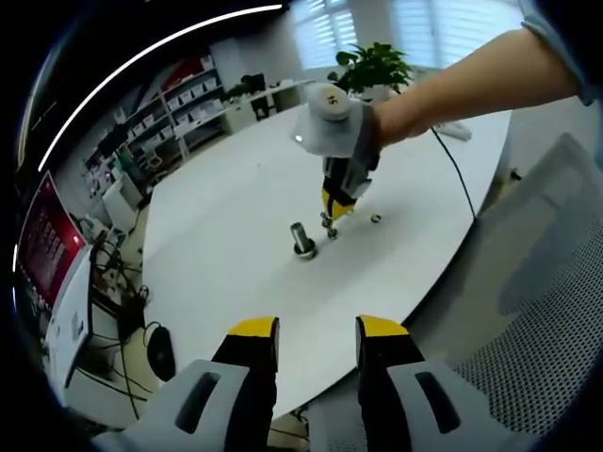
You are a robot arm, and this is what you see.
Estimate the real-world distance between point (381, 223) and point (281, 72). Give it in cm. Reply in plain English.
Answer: The direct distance between point (381, 223) and point (281, 72) works out to 496.5 centimeters.
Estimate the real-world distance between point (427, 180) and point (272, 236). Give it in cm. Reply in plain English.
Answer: The direct distance between point (427, 180) and point (272, 236) works out to 37.0 centimeters.
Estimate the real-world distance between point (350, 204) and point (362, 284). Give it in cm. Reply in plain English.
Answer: The direct distance between point (350, 204) and point (362, 284) works out to 11.8 centimeters.
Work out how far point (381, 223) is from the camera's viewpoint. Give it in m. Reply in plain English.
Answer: Relative to the camera, point (381, 223) sits at a depth of 0.350 meters.
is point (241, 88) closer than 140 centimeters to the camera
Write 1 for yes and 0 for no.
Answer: 0
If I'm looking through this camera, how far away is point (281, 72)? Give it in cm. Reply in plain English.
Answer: Point (281, 72) sits 358.4 centimeters from the camera.
